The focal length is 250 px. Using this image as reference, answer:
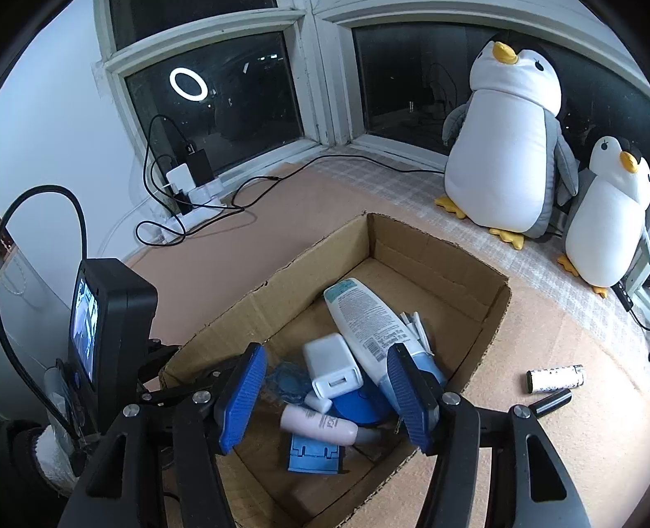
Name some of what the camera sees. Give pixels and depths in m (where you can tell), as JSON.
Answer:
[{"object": "blue round lid", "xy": [355, 408], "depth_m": 0.165}, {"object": "black cylinder", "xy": [551, 401]}, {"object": "open box", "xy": [448, 259], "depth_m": 0.217}]

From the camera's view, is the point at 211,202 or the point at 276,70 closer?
the point at 211,202

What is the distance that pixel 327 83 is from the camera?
489 mm

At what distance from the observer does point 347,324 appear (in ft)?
0.680

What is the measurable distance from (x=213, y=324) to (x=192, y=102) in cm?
46.0

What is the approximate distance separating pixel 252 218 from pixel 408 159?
13.55 inches

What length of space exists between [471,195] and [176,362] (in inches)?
15.34

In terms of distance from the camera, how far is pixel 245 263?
33.1 cm

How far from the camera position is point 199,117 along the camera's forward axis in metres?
0.413

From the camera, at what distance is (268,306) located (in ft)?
0.743

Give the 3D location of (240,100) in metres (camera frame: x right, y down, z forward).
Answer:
(-0.185, -0.365, 0.456)

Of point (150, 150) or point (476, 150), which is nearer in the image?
point (476, 150)

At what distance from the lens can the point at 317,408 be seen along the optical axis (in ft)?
0.534

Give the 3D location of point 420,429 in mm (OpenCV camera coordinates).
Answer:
(29, 49, 60)

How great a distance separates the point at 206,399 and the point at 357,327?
14.7 centimetres

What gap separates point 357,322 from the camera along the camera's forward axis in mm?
204

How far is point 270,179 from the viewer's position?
507 mm

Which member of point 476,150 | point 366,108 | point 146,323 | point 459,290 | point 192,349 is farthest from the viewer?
point 366,108
